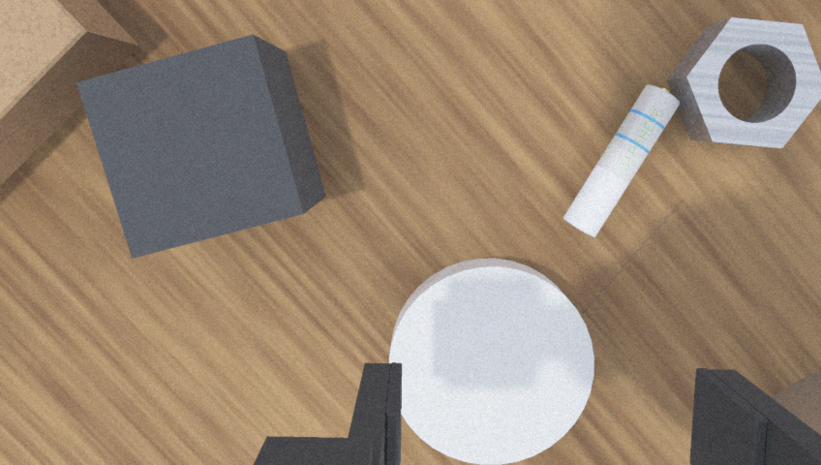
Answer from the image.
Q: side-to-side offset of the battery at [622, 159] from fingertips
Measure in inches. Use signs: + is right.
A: +1.1
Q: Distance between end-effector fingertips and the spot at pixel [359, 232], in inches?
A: 3.3
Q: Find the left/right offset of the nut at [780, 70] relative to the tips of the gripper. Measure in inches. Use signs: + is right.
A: +2.8
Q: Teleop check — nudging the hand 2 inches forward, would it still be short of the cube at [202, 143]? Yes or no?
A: no
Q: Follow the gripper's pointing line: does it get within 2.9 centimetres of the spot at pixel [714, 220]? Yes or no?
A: no
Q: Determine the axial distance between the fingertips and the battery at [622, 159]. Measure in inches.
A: 2.1
